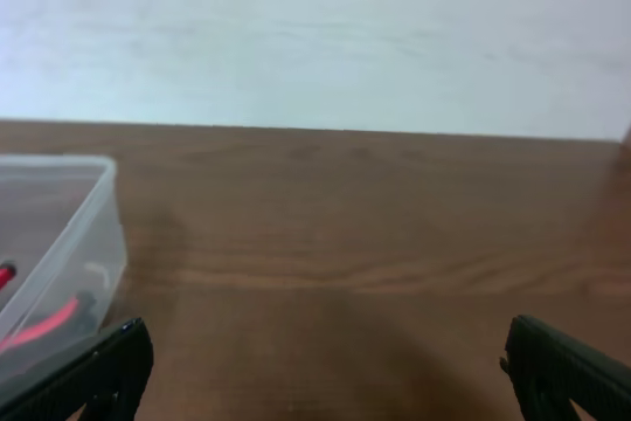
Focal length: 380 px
[request] How much reach is still needed along the approach axis to get level with the container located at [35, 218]? Roughly is fine.
[reply] roughly 9 in
[request] From the wrist camera, does the container show up left or right of the gripper?
[reply] left
